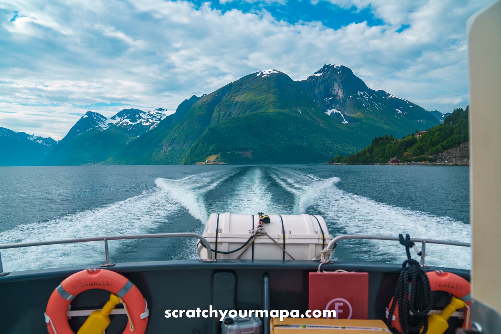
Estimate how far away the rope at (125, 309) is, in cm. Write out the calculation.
Endpoints: (122, 299), (132, 331)
True size ≈ 31.8 cm
Size in the image = √((132 − 122)² + (331 − 299)²) = 34 px
Focal length ≈ 280 px
Depth = focal length × true size ÷ size in the image = 280 × 31.8 ÷ 34 = 261.9 cm
